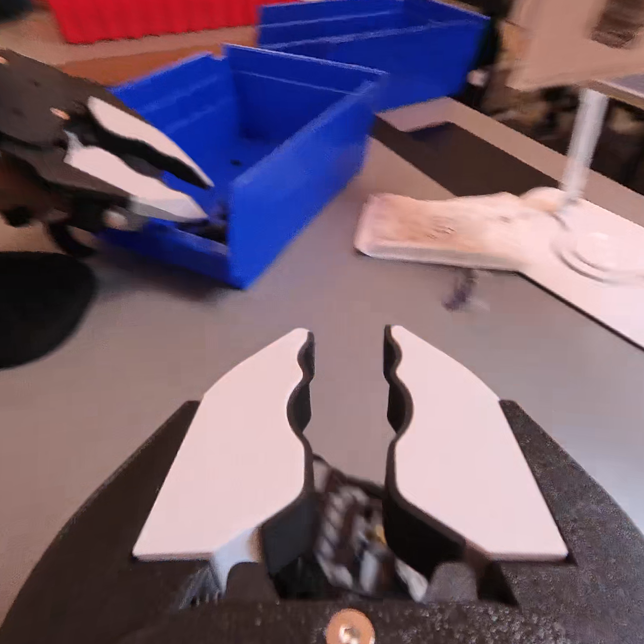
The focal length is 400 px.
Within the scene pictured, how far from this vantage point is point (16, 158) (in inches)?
10.58

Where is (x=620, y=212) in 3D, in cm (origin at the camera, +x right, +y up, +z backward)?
(34.1, 12.2, -44.0)

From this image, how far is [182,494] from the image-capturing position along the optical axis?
0.072 metres

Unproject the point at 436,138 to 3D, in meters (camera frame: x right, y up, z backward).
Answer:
(0.168, 0.257, -0.583)

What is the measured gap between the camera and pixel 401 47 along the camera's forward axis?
587mm

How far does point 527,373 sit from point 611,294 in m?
0.133

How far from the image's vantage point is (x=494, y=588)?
0.057 m

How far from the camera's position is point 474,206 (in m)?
0.437

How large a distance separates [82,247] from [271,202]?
0.659 feet

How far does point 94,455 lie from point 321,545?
6.50 inches

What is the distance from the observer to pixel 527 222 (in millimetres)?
421

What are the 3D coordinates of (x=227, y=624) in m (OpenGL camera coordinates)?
(-0.012, -0.039, -0.048)

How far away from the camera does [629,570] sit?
2.11 inches

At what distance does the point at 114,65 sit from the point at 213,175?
0.276 metres

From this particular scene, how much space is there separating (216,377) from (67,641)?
10.02 inches

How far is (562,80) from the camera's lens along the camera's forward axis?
27.0 centimetres

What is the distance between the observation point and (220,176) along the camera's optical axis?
511 millimetres
